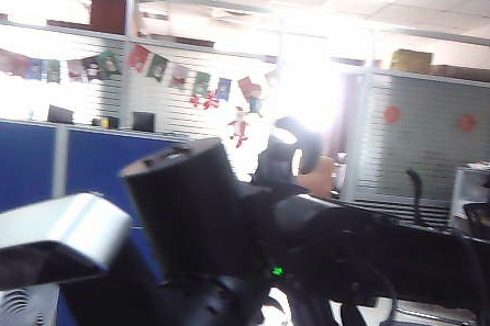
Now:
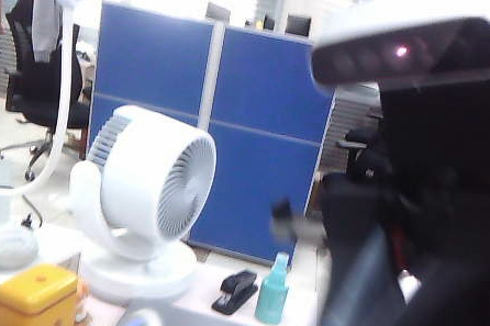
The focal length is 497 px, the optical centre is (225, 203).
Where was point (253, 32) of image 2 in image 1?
[97, 131]
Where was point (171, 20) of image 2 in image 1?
[10, 126]
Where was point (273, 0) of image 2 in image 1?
[116, 99]
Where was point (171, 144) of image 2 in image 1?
hidden
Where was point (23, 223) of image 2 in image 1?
out of view
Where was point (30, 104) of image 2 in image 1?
out of view
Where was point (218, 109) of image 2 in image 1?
hidden
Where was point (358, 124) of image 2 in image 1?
hidden
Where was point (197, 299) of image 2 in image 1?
out of view
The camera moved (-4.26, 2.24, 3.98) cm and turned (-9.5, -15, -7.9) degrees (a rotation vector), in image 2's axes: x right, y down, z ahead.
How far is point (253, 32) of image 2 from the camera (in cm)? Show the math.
Match in image 1: (97, 131)
Lens distortion: small
With the camera's turn undone = (97, 131) rotated by (9.5, 15, 7.9) degrees = (244, 39)
Parallax in x = 244 - 253 = -9 px, too small to triangulate
Depth by eye ~ 253.3 cm
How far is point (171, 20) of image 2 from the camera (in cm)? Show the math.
Match in image 1: (10, 126)
Lens distortion: small
With the camera's turn undone = (10, 126) rotated by (9.5, 15, 7.9) degrees = (163, 28)
Parallax in x = 163 - 171 = -8 px, too small to triangulate
Depth by eye ~ 262.5 cm
